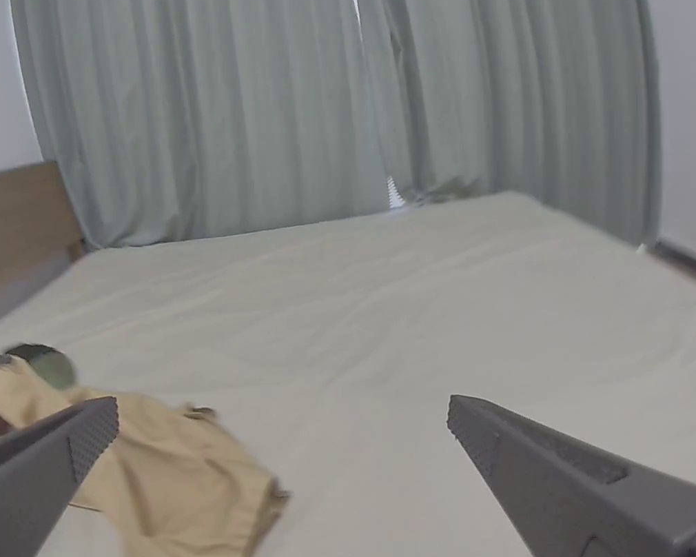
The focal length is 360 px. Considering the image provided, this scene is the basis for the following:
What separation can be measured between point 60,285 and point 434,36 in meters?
1.710

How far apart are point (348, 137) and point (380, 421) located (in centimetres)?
112.9

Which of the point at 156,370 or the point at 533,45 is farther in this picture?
the point at 533,45

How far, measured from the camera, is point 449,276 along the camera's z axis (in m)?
0.879

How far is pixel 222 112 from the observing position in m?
1.264

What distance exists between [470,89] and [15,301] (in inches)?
76.08

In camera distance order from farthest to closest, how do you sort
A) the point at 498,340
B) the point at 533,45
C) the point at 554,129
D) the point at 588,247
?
1. the point at 554,129
2. the point at 533,45
3. the point at 588,247
4. the point at 498,340

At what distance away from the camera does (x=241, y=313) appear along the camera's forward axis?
0.831 m

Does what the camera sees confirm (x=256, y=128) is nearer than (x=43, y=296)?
No

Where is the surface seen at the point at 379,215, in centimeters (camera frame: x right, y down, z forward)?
(12.8, -24.7, 142.3)

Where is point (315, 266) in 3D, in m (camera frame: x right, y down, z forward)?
(-0.091, -0.033, 1.032)

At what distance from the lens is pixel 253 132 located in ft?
4.239

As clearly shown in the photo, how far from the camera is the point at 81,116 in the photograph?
1170 mm

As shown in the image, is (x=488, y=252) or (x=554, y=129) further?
(x=554, y=129)

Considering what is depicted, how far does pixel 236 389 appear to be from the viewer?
1.946 feet

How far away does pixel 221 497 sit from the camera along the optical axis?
1.243 feet

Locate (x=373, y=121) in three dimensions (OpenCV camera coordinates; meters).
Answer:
(0.113, -0.606, 1.326)

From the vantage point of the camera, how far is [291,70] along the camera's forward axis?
1196 millimetres

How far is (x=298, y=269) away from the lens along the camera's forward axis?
1.027 m

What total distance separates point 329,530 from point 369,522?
0.044 m

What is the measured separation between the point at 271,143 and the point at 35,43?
118.8 cm

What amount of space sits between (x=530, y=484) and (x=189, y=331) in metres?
0.809

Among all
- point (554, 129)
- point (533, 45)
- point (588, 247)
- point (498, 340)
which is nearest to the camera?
point (498, 340)
